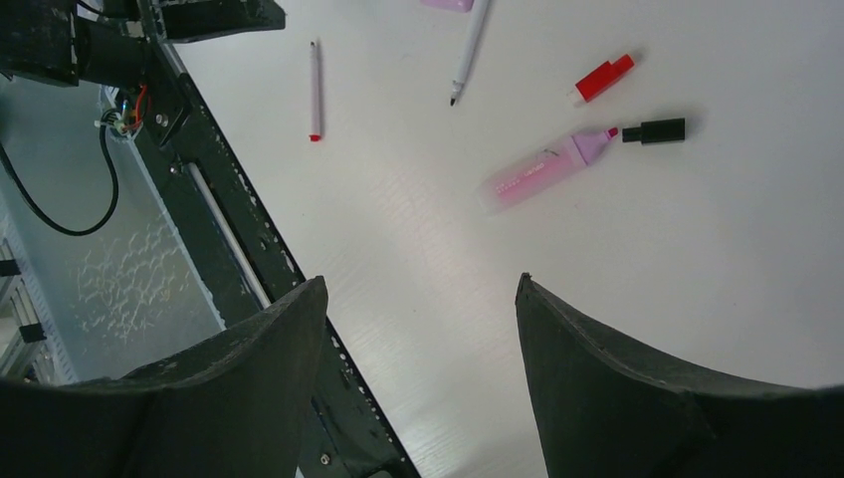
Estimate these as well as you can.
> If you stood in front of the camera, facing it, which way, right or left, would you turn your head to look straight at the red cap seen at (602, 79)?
left
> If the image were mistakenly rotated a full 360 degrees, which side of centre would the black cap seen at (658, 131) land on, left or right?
right
